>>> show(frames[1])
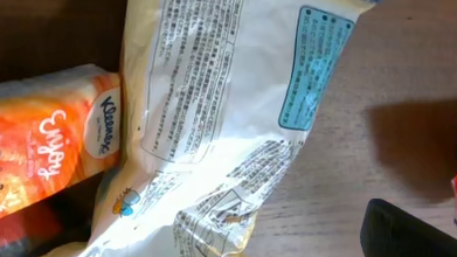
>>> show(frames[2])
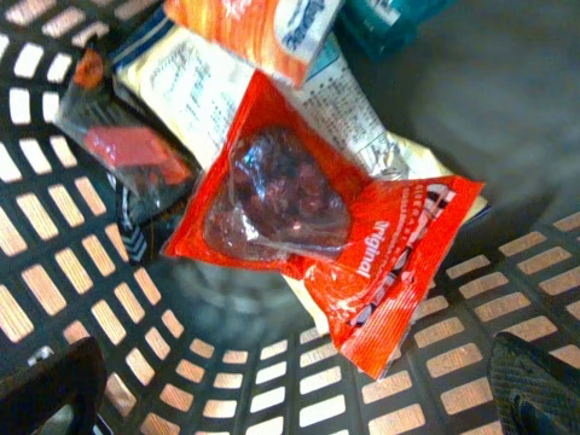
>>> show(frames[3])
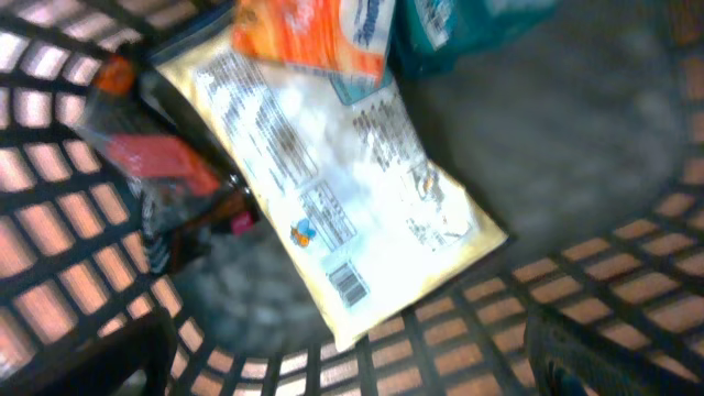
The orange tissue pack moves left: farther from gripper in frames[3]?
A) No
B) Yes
B) Yes
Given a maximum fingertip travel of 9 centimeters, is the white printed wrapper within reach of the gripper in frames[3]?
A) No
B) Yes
A) No
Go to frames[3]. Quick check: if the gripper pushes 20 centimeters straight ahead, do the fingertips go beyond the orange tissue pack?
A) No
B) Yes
B) Yes
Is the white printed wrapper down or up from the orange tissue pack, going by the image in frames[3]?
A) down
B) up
A) down
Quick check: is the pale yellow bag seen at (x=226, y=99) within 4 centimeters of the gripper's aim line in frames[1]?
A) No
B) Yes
B) Yes
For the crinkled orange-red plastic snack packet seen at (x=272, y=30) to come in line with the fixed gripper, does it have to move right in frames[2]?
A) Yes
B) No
A) Yes
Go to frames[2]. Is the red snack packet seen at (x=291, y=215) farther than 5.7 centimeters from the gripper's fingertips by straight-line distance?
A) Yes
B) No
A) Yes
